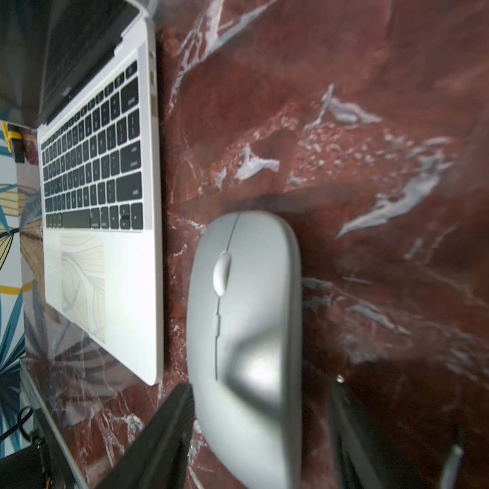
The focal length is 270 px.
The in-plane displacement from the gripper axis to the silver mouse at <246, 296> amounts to 1 centimetre left and 3 centimetres up.
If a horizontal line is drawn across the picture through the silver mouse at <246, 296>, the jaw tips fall below it.
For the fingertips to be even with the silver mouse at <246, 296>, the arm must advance 2 centimetres.
